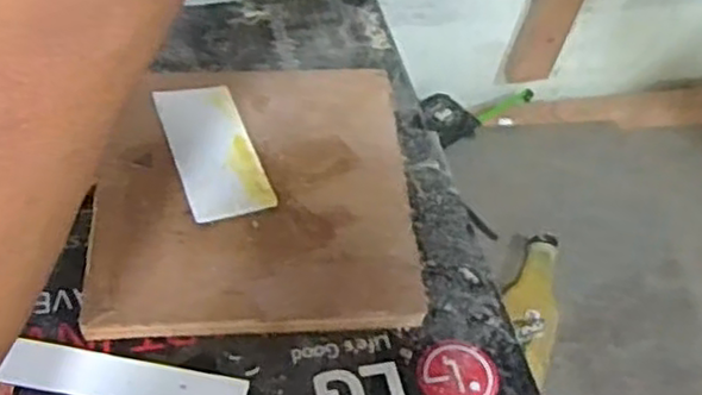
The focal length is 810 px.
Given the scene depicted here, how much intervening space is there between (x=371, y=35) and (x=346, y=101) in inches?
4.16

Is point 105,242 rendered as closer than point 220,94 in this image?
Yes

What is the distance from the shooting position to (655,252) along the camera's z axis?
3.251 feet

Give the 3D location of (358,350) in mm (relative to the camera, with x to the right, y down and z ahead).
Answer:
(3, 95, 503)

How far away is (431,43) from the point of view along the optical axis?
101.2 centimetres

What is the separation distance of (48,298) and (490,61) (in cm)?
68.3

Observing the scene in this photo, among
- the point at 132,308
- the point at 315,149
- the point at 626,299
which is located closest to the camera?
the point at 132,308

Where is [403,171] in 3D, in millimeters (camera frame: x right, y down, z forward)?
(35, -18, 574)

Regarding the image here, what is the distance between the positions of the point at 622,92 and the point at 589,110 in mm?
61

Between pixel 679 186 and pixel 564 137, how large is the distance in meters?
0.15

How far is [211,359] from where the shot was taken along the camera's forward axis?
0.49m

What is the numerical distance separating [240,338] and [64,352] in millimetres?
110

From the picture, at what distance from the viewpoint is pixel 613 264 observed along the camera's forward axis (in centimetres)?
97.5

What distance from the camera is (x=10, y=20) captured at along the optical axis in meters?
0.20

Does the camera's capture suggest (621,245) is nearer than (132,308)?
No

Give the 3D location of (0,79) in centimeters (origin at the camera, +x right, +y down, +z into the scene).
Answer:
(-9.2, -3.1, 20.4)

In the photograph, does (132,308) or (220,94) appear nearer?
(132,308)

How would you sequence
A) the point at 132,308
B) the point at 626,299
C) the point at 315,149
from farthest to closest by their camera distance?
the point at 626,299 > the point at 315,149 > the point at 132,308

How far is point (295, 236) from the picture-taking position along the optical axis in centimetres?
53.1

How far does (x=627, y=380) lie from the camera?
2.871 feet

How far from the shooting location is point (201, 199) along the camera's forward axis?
536 mm

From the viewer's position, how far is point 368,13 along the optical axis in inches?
27.68

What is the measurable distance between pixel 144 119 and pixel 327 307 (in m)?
0.20
